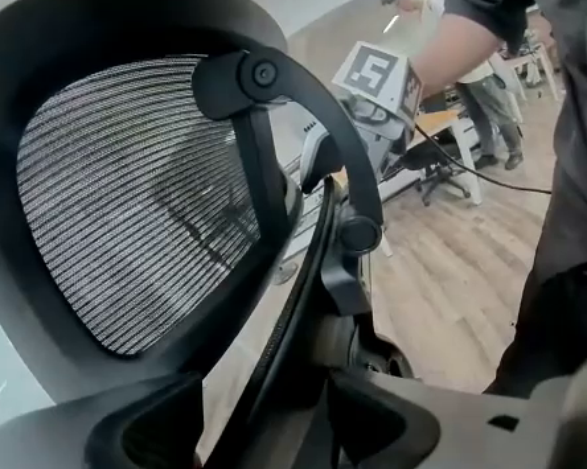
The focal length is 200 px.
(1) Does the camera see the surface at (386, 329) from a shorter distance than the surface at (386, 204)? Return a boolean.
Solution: true
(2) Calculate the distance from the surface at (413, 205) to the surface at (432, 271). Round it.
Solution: roughly 92cm
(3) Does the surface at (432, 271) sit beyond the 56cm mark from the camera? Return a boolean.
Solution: true
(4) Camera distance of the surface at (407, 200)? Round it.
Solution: roughly 197cm
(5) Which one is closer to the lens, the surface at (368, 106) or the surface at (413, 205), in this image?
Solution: the surface at (368, 106)
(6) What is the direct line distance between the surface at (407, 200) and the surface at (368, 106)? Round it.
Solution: roughly 206cm
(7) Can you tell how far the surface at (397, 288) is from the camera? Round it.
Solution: roughly 118cm
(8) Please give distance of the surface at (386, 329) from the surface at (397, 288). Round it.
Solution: roughly 30cm
